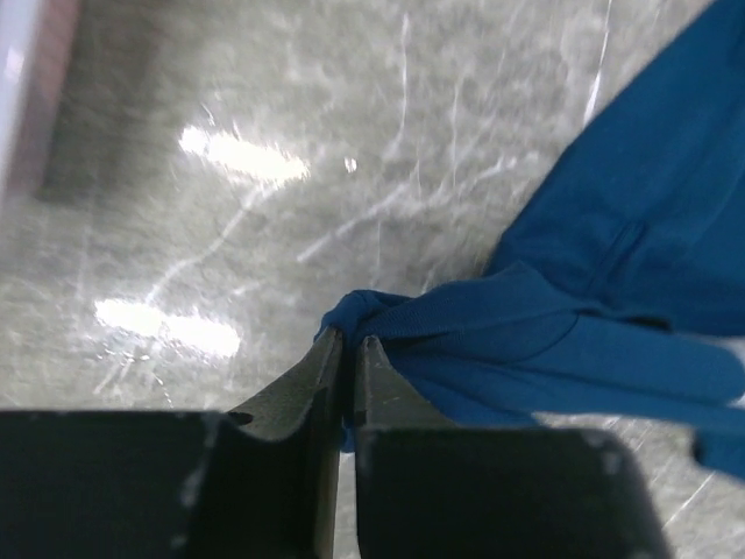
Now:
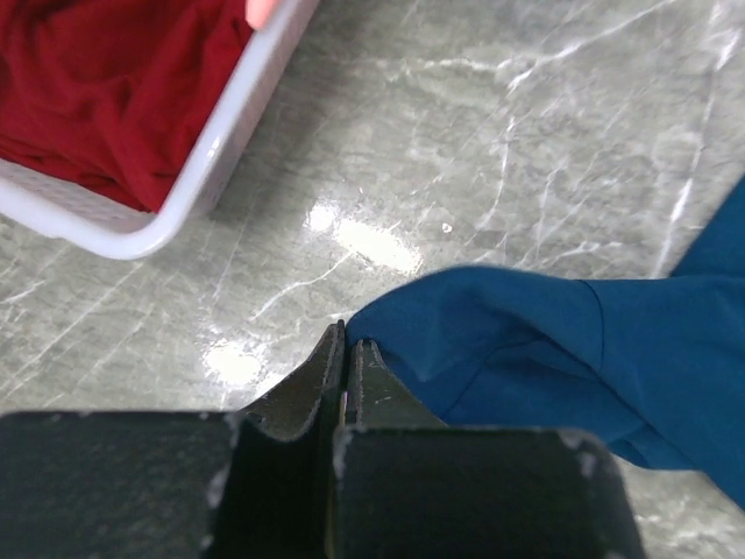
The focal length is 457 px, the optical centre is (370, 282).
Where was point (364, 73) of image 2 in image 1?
out of view
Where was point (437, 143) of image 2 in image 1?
[320, 59]
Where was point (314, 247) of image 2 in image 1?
[193, 214]
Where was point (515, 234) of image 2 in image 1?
[427, 161]
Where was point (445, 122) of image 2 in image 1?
[326, 30]
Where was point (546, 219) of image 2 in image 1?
[459, 138]
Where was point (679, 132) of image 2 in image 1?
[586, 16]
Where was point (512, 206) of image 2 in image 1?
[420, 128]
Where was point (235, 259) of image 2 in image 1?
[92, 247]
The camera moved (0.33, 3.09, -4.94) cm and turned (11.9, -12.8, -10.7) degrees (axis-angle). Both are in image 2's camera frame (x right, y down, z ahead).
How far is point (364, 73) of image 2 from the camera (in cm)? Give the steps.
Same point in image 1: out of view, so can't triangulate
Estimated depth ~ 33.8 cm
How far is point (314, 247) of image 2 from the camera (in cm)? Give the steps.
Same point in image 1: (193, 214)
Lens distortion: small
Without the rotation = (193, 214) rotated by (-11.9, 12.8, 10.7) degrees = (310, 290)
Shift in y = 290 - 247 = 43 px
Pixels from centre = 290 - 282 = 8 px
Depth = (focal length * move down - pixels from centre * move ahead) / shift = (457 * 3.09 - 8 * (-4.94)) / 43 = (1412.13 - (-39.52)) / 43 = 1451.65 / 43 = 33.8 cm
